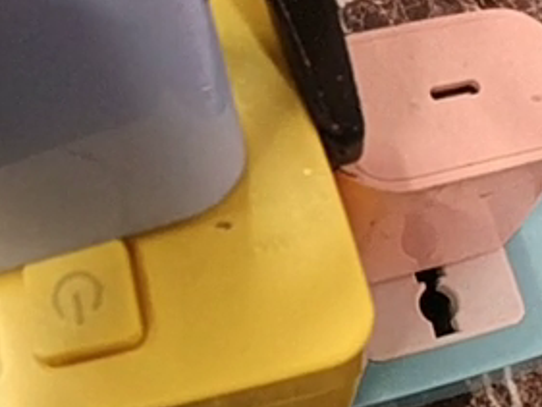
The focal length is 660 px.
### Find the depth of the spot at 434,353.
12.3 centimeters

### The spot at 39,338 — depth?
6.4 centimeters

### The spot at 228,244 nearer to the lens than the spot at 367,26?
Yes

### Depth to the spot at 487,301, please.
12.6 centimeters

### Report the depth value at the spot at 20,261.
6.7 centimeters

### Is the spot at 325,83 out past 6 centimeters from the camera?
Yes

